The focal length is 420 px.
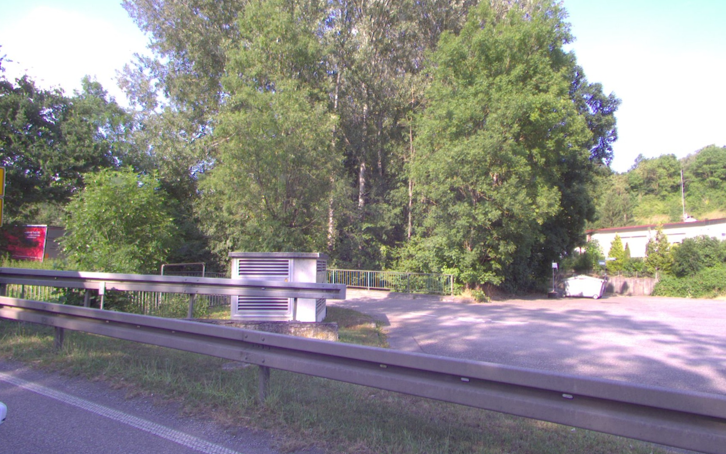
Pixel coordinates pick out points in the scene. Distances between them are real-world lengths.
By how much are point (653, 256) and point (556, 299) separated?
22441 mm

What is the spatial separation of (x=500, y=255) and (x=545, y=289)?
11692mm

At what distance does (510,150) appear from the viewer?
1935cm

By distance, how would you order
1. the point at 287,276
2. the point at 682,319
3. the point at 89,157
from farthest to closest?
the point at 89,157 → the point at 682,319 → the point at 287,276

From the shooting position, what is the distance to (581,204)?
2318 cm

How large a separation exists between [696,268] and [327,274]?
38934 mm

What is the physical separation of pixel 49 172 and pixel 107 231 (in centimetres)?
896

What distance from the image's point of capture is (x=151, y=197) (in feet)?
53.2

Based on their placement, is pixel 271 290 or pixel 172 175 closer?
pixel 271 290

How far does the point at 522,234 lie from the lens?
65.0 feet

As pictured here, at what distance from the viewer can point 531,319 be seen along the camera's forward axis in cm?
1430

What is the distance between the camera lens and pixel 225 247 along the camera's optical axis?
90.9 feet

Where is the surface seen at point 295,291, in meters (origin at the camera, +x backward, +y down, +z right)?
(-8.37, 1.25, -1.35)

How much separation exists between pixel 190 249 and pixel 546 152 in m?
23.5

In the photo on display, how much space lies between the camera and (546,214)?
65.4ft

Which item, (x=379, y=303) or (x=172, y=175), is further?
(x=172, y=175)

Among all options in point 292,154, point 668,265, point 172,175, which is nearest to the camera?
point 292,154

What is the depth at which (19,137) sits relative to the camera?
20685 millimetres

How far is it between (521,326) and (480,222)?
7778 millimetres

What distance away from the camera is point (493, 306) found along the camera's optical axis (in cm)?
1830

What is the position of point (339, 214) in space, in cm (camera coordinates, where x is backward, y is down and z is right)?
(-1239, -36, -67)

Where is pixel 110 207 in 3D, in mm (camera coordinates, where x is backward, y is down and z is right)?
(-15070, -647, -8898)

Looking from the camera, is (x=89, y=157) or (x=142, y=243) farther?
(x=89, y=157)
